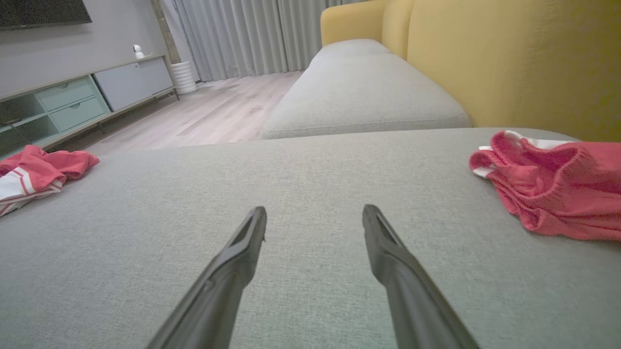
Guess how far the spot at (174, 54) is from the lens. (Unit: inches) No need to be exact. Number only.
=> 116
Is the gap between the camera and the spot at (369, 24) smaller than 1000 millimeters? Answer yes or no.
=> No.
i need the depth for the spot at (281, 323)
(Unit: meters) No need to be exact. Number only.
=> 0.18
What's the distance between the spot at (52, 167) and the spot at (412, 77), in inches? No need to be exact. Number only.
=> 38
